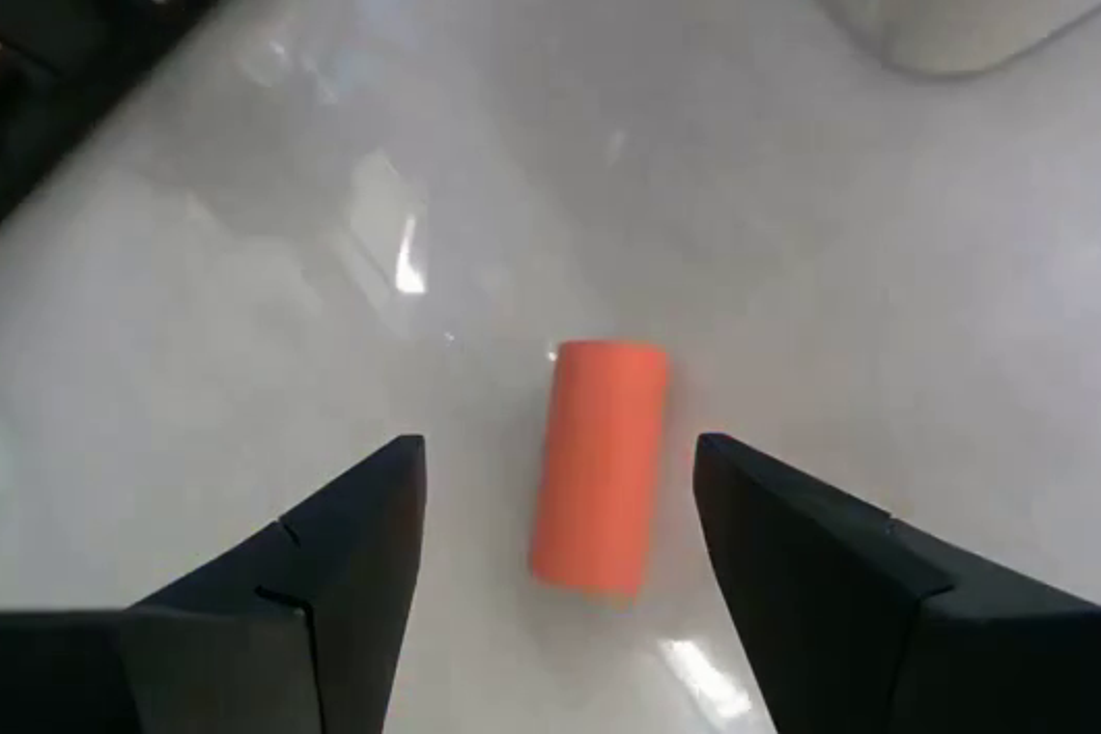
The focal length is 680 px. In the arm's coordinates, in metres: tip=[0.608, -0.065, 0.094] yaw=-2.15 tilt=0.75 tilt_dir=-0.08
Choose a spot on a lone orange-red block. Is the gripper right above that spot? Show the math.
Lone orange-red block: at (602, 465)
Spot straight below the gripper: (680, 505)
Error right in the picture ≈ -0.014 m
Error up in the picture ≈ 0.009 m
Picture right, in the arm's axes = (cos(yaw), sin(yaw)) = (cos(-2.15), sin(-2.15)) = (-0.547, -0.837)
Picture up, in the arm's axes = (-sin(yaw), cos(yaw)) = (0.837, -0.547)
Move = error right × picture right + error up × picture up = -0.014 × (-0.547, -0.837) + 0.009 × (0.837, -0.547) = (0.015, 0.007) m
New position = tip + move = (0.608, -0.065) + (0.015, 0.007) = (0.623, -0.058) m
Distance to move = √(0.015² + 0.007²) = 0.017 m
Lined up (within 0.02 m)? 0.017 < 0.02, so yes
